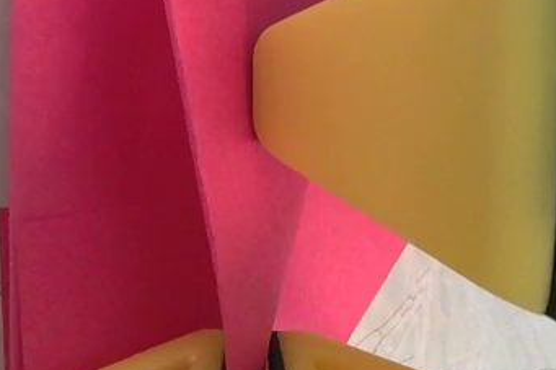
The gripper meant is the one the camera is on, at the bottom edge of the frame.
How big is the sideways gap from the hand to the paper at pixel (110, 56), and which way? Give it in cm. Roughly is fine. -> left 2
I'd like to know the vertical offset, gripper frame, from my fingers' line to the paper at pixel (110, 56). Give it in cm. Roughly is fine. -> up 4
